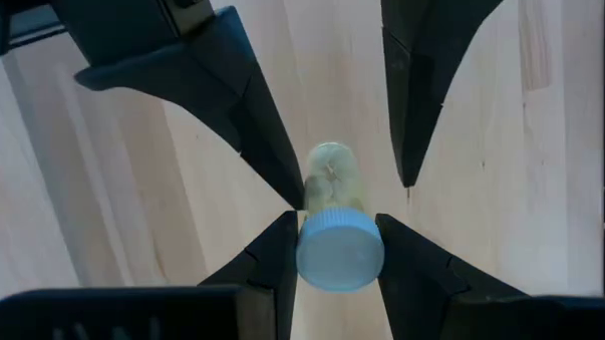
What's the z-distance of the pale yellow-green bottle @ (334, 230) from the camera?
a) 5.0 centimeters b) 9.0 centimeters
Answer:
b) 9.0 centimeters
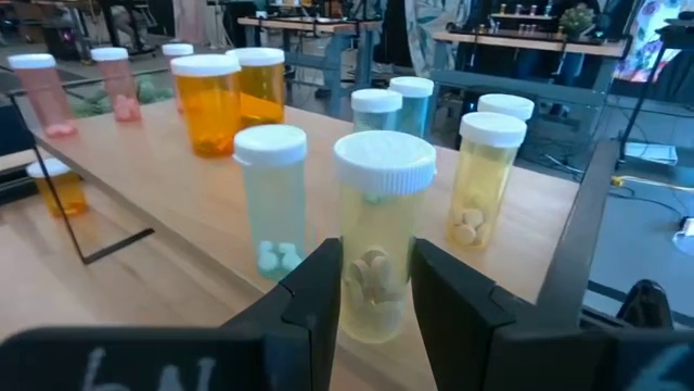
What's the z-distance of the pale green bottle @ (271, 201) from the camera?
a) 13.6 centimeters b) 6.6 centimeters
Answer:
a) 13.6 centimeters
